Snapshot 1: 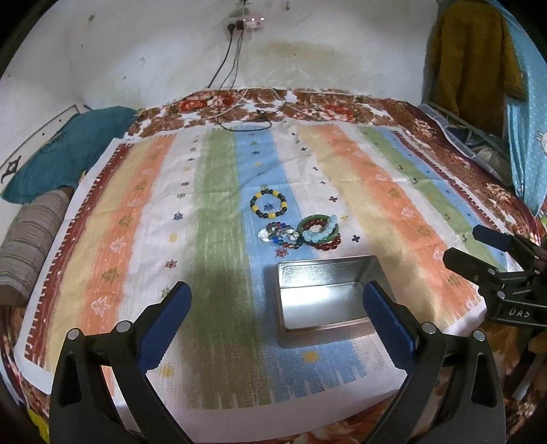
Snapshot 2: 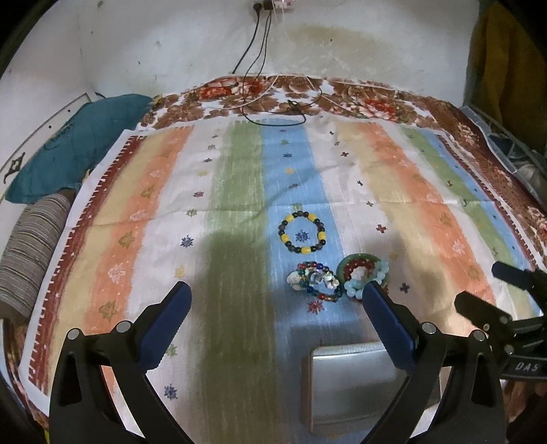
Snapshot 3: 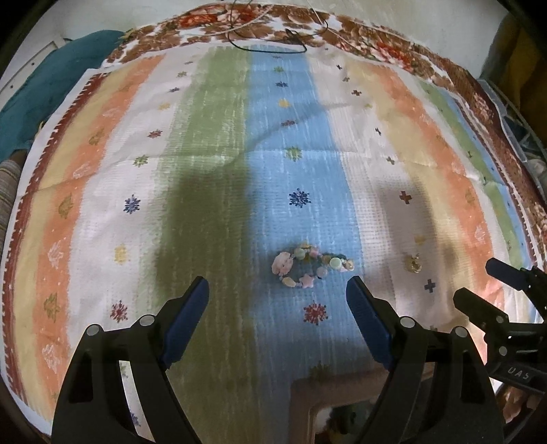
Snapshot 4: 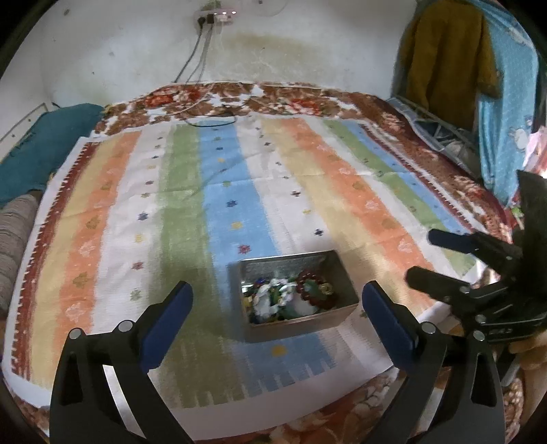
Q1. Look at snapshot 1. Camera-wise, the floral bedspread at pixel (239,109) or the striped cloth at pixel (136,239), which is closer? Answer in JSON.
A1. {"value": "striped cloth"}

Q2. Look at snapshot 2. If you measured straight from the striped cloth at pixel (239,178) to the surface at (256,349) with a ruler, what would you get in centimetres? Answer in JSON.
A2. {"value_cm": 32.2}

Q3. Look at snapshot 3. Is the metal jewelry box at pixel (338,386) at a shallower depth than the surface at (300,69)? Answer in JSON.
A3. {"value": true}

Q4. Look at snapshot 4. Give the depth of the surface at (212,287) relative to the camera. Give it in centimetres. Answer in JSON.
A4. {"value_cm": 29.2}

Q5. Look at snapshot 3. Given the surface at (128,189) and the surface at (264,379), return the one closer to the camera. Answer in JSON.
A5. {"value": "surface at (264,379)"}

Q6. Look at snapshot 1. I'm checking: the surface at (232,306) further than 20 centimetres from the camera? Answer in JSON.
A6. {"value": true}

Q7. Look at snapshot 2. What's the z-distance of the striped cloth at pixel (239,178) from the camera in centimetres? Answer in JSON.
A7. {"value_cm": 42.2}

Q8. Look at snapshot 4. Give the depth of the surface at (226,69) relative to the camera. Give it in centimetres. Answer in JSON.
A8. {"value_cm": 78.9}

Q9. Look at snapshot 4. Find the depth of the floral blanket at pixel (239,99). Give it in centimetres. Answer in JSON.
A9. {"value_cm": 80.6}

